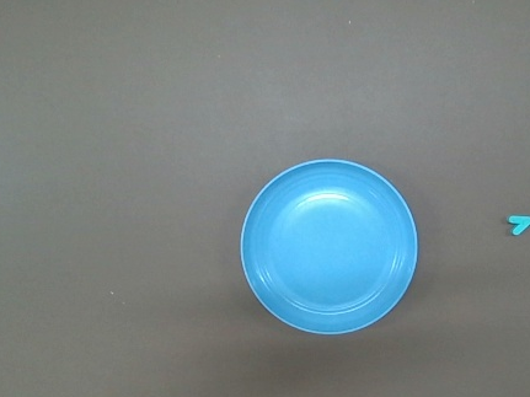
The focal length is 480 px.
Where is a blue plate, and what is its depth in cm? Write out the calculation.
Location: (328, 247)
Endpoints: (266, 184), (392, 309)
Span in pixels = √((392 - 266)² + (309 - 184)²) = 177 px
Actual span ≈ 19.9 cm
Distance from the camera = focal length · actual span / span in pixels = 480 · 19.9 / 177 = 54.0 cm
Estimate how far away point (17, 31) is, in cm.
53.4
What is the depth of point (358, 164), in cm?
54.5
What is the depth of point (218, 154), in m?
0.55
